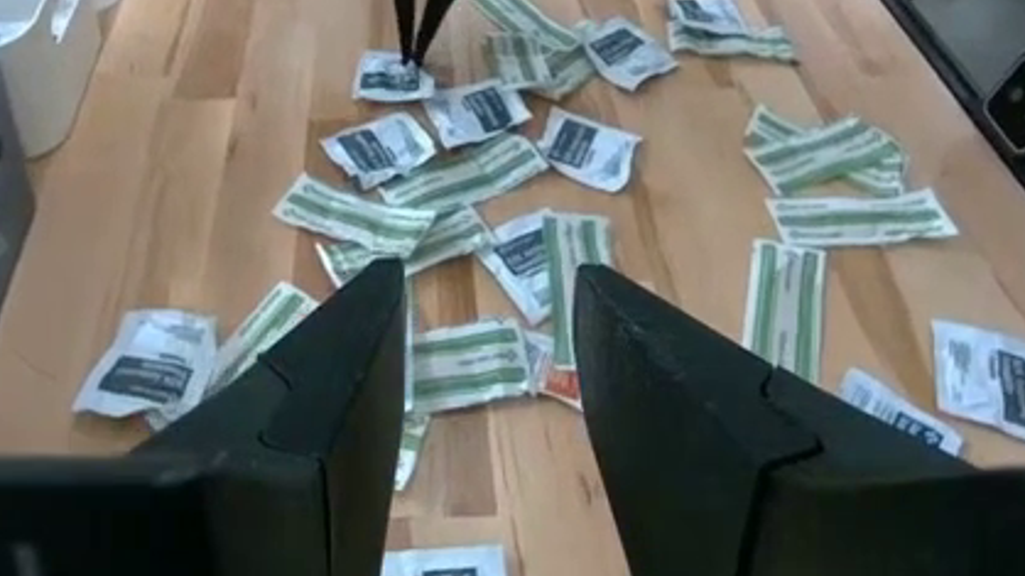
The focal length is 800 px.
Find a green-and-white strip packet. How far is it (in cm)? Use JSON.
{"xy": [785, 285], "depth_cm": 38.7}
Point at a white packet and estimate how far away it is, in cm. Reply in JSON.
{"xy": [1004, 378], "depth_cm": 35.3}
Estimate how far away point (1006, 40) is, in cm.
210.6
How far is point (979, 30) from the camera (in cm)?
212.9
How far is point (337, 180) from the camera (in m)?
0.428
